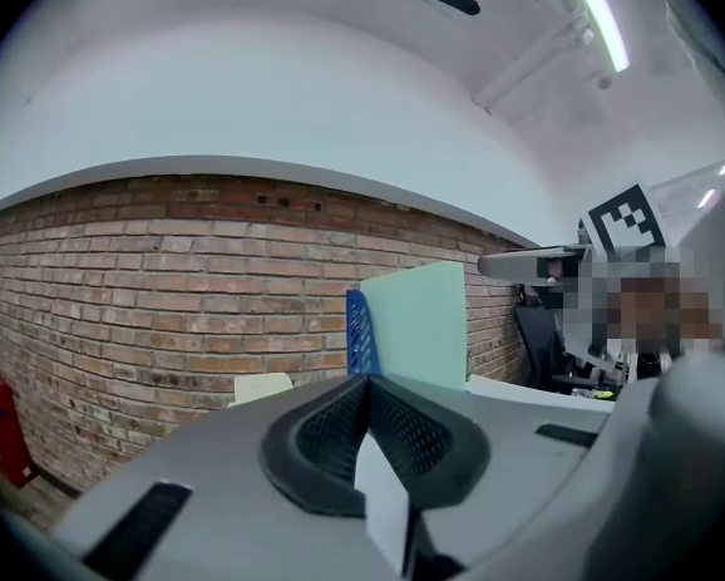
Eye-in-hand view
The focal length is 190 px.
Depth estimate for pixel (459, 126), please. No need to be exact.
about 82 cm
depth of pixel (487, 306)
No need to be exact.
about 92 cm
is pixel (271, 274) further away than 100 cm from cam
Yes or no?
no
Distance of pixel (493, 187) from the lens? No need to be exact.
about 86 cm
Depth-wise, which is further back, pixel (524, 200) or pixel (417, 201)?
pixel (524, 200)
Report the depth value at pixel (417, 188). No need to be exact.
about 62 cm
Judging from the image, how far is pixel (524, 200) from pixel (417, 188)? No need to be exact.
about 116 cm
